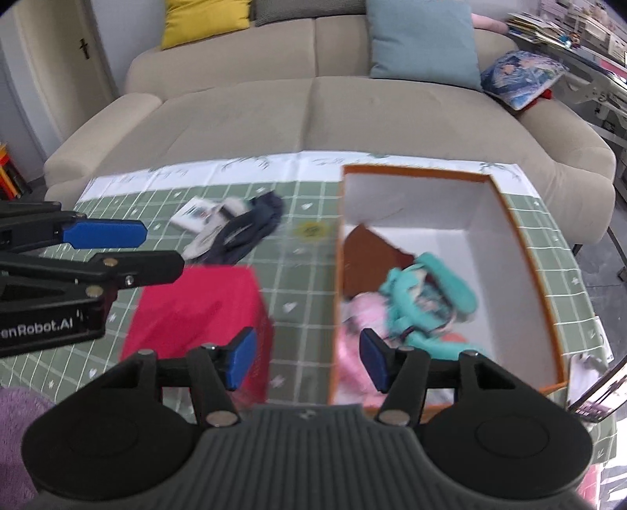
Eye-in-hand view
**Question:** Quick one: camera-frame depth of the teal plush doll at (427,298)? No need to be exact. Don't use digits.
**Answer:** Thirteen inches.

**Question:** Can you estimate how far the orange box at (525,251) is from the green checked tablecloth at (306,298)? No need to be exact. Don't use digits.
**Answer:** Eleven inches.

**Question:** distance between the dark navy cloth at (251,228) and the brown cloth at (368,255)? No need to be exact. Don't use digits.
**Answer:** Seven inches.

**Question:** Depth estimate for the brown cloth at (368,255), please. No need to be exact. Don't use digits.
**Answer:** Sixteen inches.

